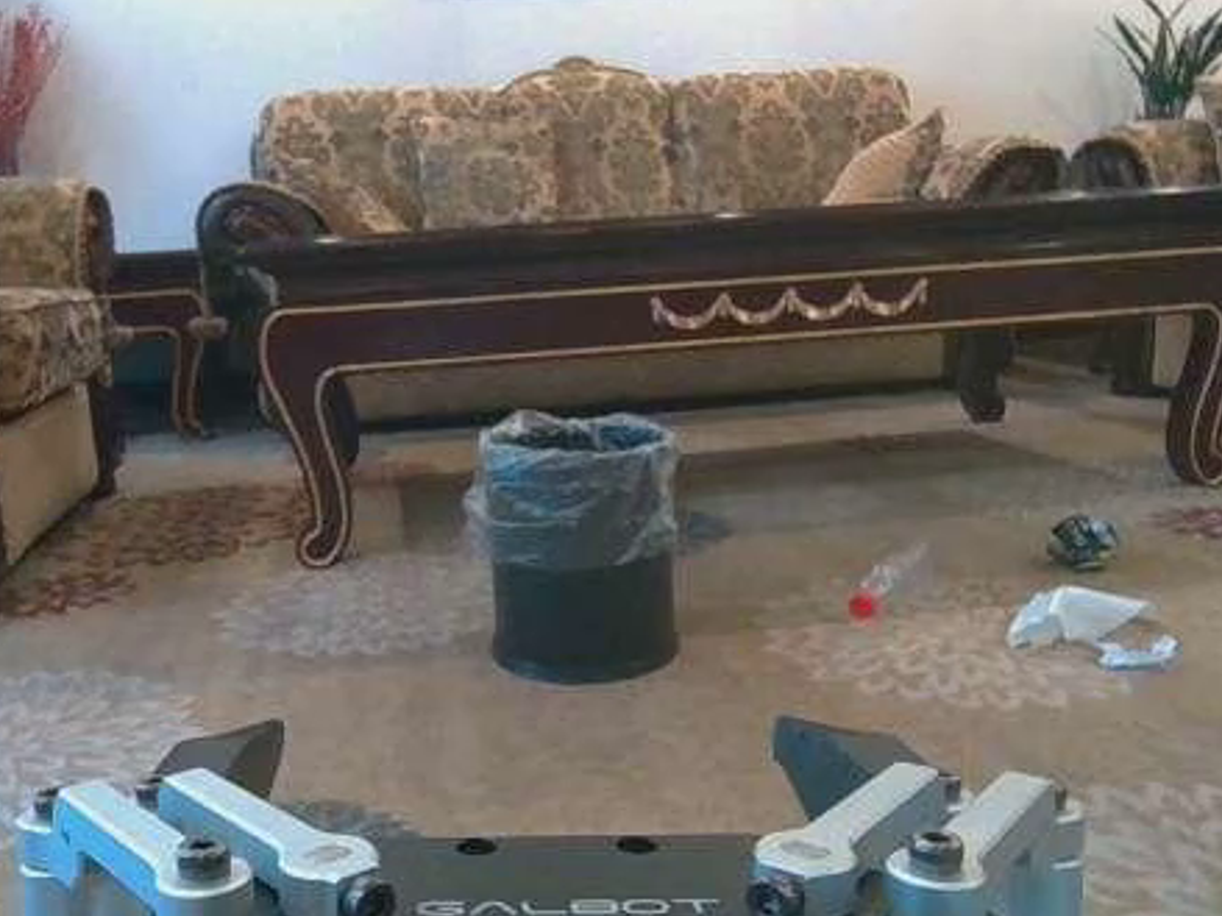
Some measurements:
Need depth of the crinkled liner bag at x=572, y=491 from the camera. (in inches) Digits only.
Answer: 47.5
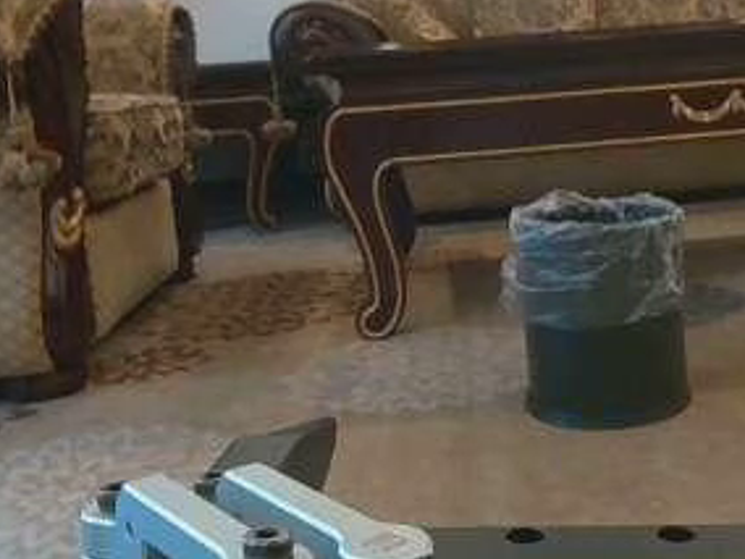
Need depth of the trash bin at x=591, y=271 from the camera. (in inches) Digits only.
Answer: 51.1
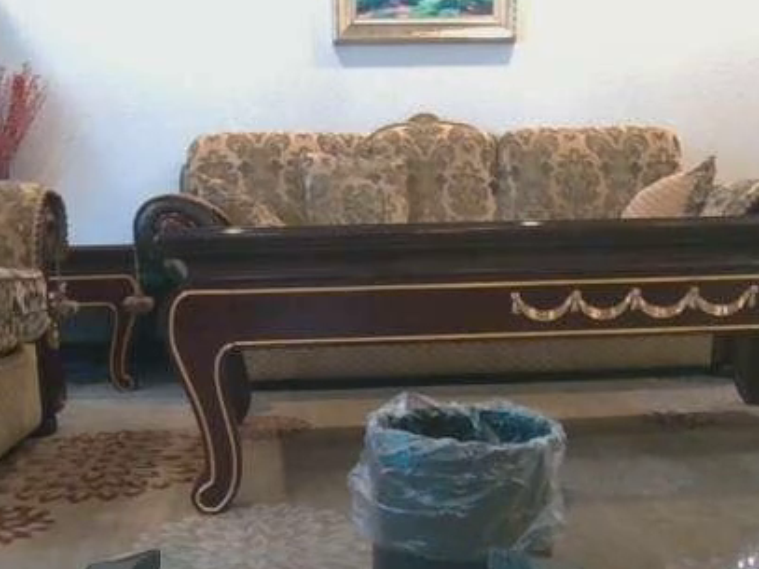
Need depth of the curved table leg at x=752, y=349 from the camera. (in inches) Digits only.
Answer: 82.0
